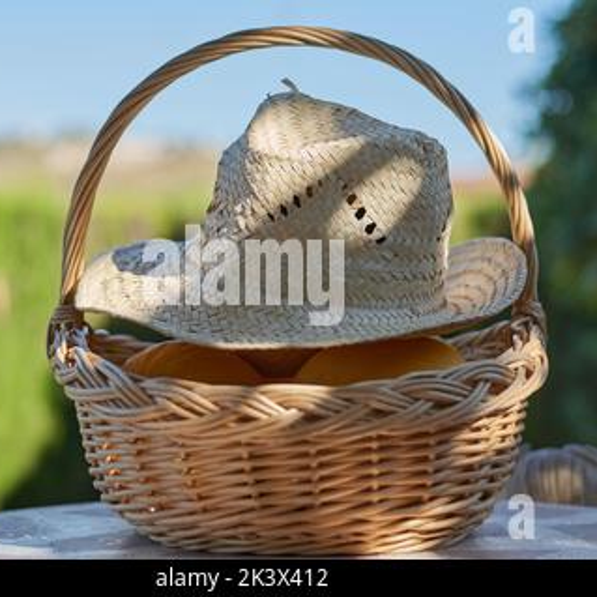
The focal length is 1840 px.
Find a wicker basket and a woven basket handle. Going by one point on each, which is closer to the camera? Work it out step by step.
Wicker basket: pixel (300, 431), depth ≈ 125.2 cm
Woven basket handle: pixel (264, 42), depth ≈ 142.2 cm
Compare the depths: 125.2 < 142.2
Closer: wicker basket
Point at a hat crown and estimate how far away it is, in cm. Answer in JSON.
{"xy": [341, 195], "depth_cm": 137.1}
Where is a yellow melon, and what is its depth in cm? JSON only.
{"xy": [377, 362], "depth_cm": 134.9}
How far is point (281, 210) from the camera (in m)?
1.368
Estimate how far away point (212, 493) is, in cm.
129.9
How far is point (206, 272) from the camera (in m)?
1.388
